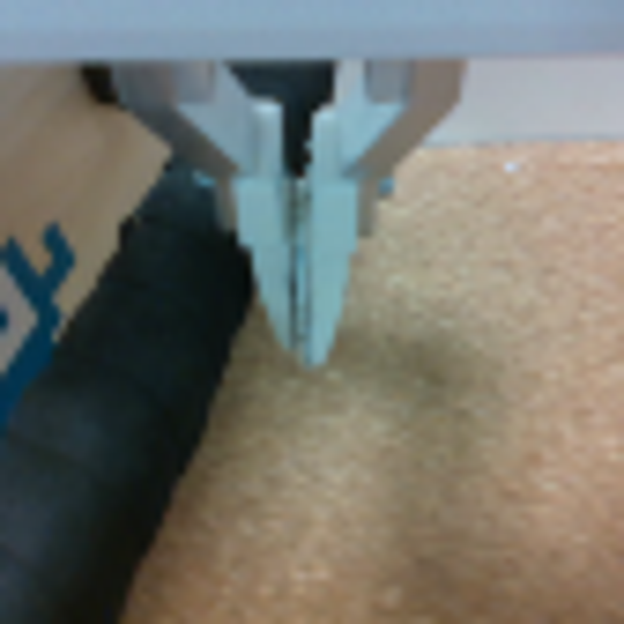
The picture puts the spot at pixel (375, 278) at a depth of 36 cm.
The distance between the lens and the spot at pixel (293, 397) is 32 cm.
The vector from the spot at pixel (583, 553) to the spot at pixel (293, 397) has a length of 12 cm.
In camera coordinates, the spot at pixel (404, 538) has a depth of 26 cm.
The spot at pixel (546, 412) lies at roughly 29 cm from the camera.
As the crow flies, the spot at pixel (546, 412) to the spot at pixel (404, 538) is 7 cm.
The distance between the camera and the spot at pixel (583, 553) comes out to 25 cm.
